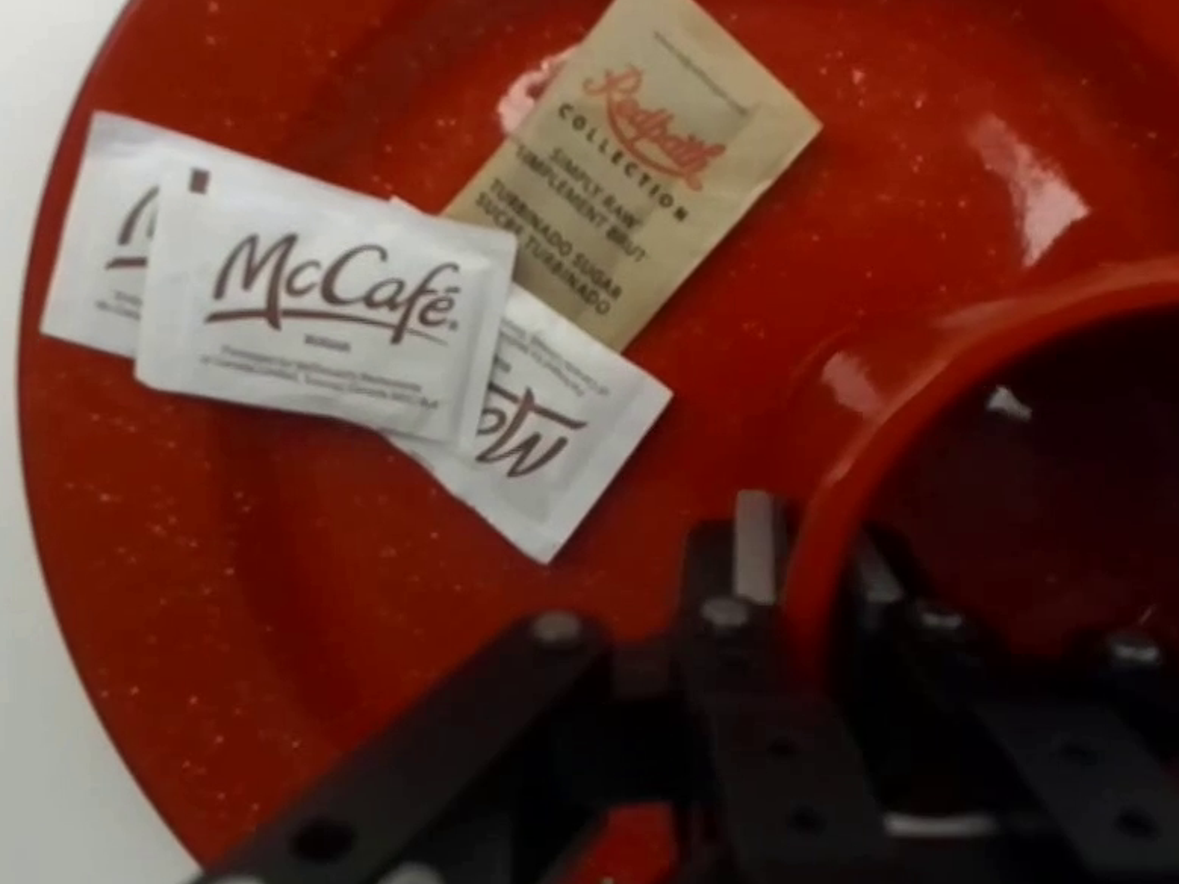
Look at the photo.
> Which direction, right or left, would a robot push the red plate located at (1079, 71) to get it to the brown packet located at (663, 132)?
Left
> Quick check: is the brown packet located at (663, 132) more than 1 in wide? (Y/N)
Y
